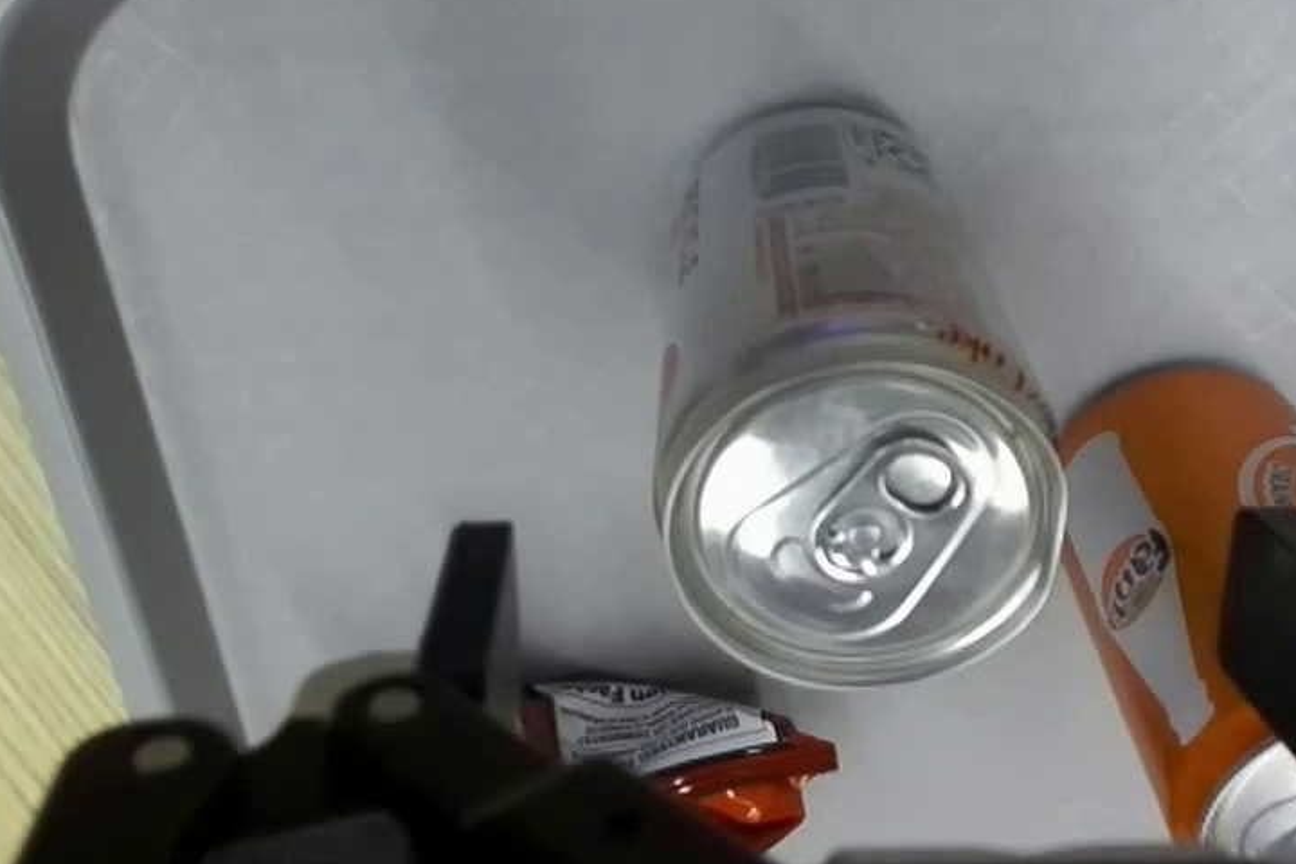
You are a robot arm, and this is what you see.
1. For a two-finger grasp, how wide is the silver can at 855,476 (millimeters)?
Best guess: 48 mm.
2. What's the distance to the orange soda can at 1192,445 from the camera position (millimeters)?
It's 248 mm away.
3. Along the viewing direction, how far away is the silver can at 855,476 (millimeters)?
Roughly 171 mm from the viewpoint.
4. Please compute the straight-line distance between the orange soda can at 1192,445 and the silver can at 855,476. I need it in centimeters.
10.9 cm or so.
